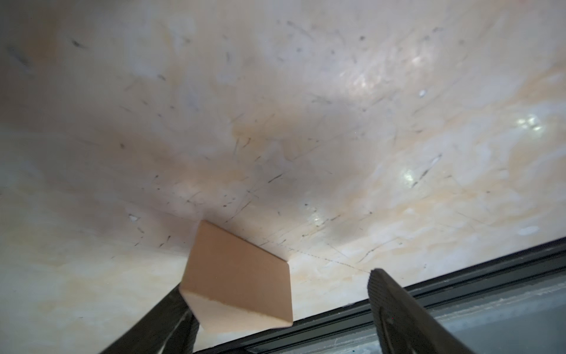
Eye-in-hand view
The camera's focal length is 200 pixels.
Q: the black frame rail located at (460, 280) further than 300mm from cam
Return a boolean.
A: False
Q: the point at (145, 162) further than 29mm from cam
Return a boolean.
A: True
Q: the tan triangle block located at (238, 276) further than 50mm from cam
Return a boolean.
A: True
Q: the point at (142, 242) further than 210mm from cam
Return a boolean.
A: False
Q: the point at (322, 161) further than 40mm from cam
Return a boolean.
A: True
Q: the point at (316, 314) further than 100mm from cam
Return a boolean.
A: True
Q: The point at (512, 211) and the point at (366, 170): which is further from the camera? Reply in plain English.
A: Of the point at (512, 211) and the point at (366, 170), the one with the larger depth is the point at (512, 211).
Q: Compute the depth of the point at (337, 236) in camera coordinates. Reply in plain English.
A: The distance between the lens and the point at (337, 236) is 107mm.
